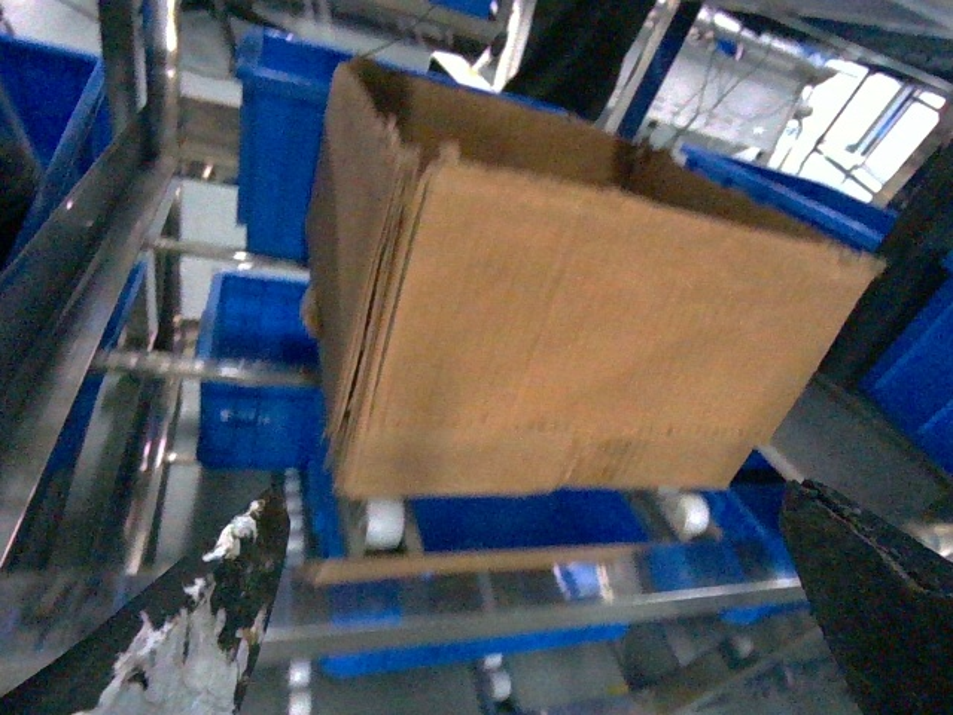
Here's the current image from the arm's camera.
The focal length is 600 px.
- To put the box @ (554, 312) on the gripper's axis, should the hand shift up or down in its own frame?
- Down
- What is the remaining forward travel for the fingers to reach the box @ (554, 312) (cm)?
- 20.8 cm
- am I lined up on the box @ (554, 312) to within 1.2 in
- Nope
